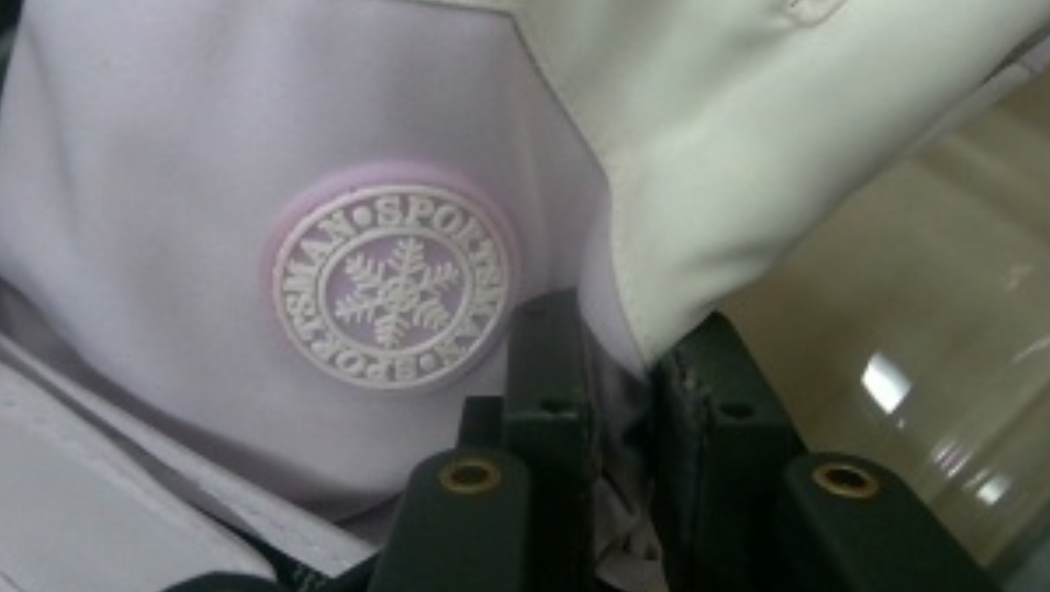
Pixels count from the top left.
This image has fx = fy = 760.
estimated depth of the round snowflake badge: 9cm.
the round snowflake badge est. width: 3cm.
